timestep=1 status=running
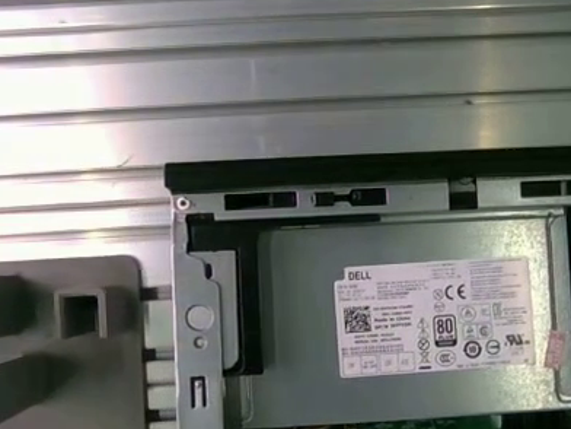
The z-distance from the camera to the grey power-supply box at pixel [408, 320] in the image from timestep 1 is 22.1 centimetres.
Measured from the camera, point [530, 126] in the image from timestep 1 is 39.2 centimetres away.
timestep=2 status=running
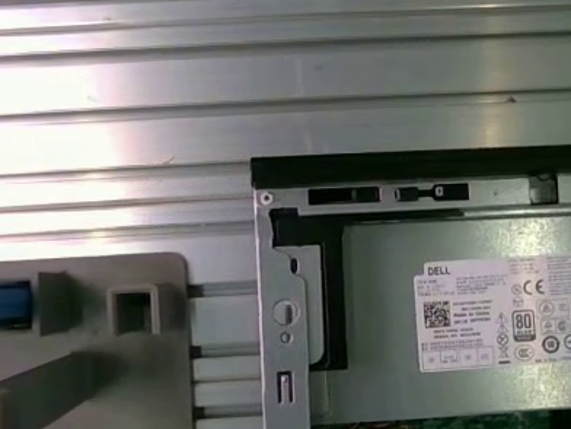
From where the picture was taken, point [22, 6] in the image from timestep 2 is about 39.4 centimetres away.
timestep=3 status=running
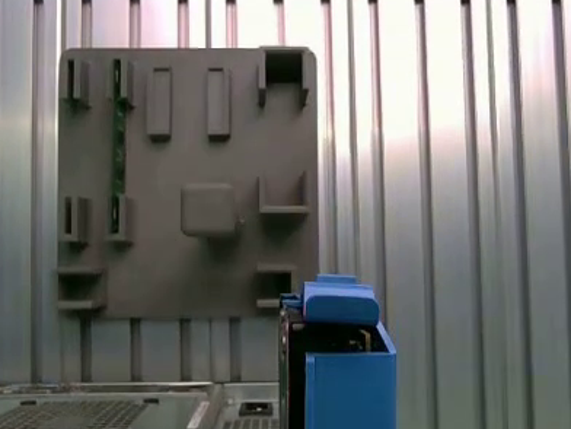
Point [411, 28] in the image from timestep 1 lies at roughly 39.8 centimetres from the camera.
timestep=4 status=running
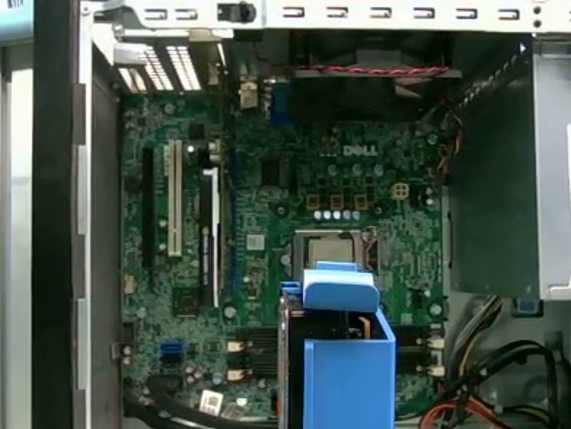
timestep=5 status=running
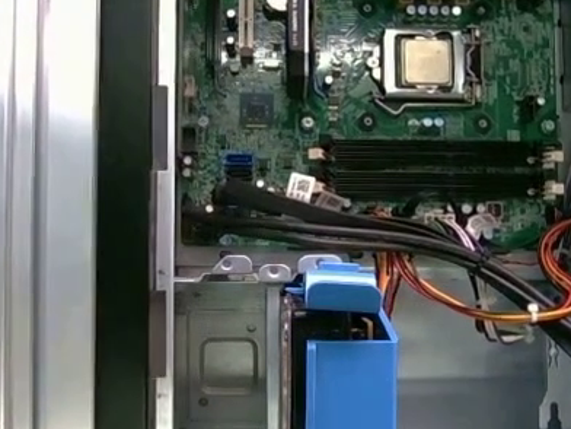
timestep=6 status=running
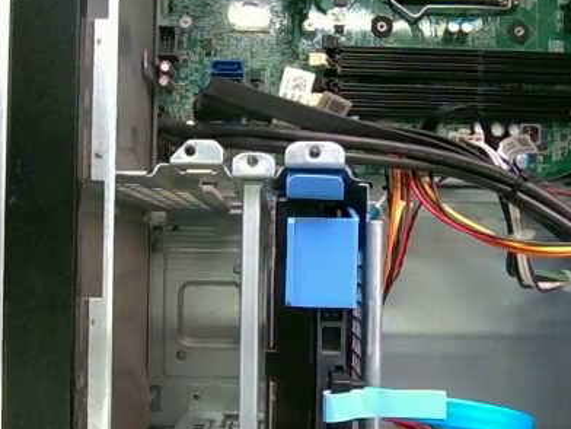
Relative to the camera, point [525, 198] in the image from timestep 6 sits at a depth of 24.8 centimetres.
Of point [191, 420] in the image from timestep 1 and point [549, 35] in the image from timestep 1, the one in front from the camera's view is point [191, 420] in the image from timestep 1.
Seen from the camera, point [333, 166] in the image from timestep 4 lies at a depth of 43.8 centimetres.
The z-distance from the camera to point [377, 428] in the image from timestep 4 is 11.5 centimetres.
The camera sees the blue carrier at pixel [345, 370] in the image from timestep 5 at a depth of 11.8 centimetres.
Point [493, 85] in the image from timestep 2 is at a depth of 39.4 centimetres.
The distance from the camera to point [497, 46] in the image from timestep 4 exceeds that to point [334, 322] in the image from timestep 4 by 19.8 centimetres.
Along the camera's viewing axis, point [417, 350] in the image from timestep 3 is 46.0 centimetres out.
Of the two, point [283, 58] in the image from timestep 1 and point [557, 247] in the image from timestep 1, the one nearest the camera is point [557, 247] in the image from timestep 1.
